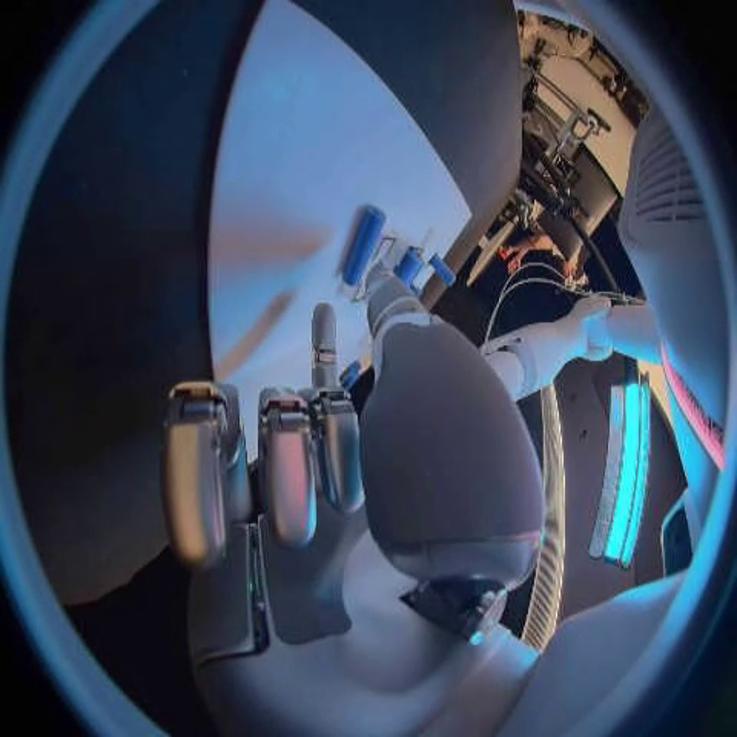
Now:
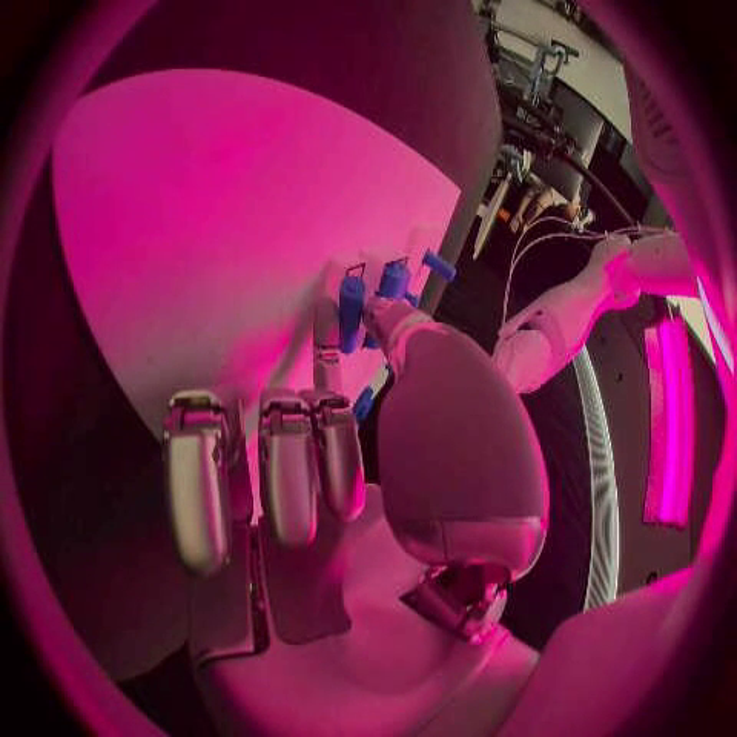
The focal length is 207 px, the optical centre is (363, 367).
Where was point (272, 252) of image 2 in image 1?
[343, 193]
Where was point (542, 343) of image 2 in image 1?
[517, 366]
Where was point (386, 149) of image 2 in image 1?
[430, 158]
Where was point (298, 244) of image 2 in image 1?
[359, 198]
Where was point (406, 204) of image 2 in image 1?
[430, 206]
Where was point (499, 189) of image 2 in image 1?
[504, 228]
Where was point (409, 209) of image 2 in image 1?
[431, 211]
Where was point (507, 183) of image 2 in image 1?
[513, 225]
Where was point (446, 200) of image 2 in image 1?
[459, 216]
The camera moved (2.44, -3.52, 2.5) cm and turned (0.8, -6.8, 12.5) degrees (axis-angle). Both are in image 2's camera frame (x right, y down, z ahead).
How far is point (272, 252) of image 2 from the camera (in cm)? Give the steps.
In image 1: (343, 193)
Lens distortion: too large to triangulate
Estimated depth ≈ 8.2 cm
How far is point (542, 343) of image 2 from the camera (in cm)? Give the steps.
In image 1: (517, 366)
Lens distortion: too large to triangulate
Estimated depth ≈ 27.8 cm
